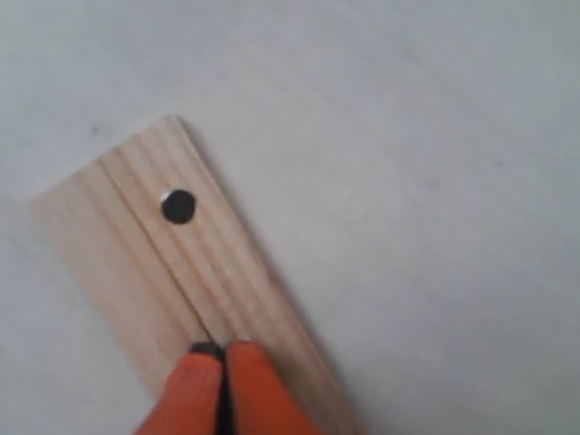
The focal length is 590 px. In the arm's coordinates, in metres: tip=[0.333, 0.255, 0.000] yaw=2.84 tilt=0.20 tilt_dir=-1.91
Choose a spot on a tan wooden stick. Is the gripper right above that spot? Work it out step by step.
Tan wooden stick: pixel (195, 277)
Going straight down, the gripper lands at: (224, 361)
Offset right in the picture ≈ -0.007 m
Offset up in the picture ≈ 0.019 m
Picture right, in the arm's axes = (cos(yaw), sin(yaw)) = (cos(2.84), sin(2.84)) = (-0.955, 0.297)
Picture up, in the arm's axes = (-sin(yaw), cos(yaw)) = (-0.297, -0.955)
Move = offset right · picture right + offset up · picture up = -0.007 · (-0.955, 0.297) + 0.019 · (-0.297, -0.955) = (0.001, -0.020) m
New position = tip + move = (0.333, 0.255) + (0.001, -0.020) = (0.334, 0.235) m
Distance to move = √(0.001² + (-0.020)²) = 0.02002 m
Lined up (within 0.02 m)? 0.02002 ≥ 0.02, so no
